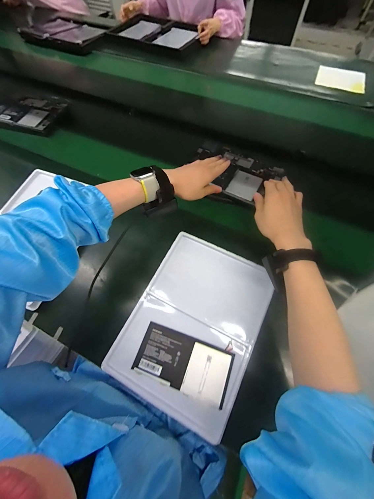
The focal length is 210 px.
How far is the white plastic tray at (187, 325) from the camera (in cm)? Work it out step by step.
Opposite edges: (244, 258), (156, 407)
Real size ~ 34.3 cm
Size in pixels = sqrt((244 - 156)**2 + (407 - 258)**2) = 173 px
Depth = focal length * real size / size in pixels = 210 * 34.3 / 173 = 41.6 cm
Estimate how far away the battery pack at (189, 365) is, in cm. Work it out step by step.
Opposite edges: (141, 343), (228, 380)
Real size ~ 17.8 cm
Size in pixels = sqrt((228 - 141)**2 + (380 - 343)**2) = 95 px
Depth = focal length * real size / size in pixels = 210 * 17.8 / 95 = 39.3 cm
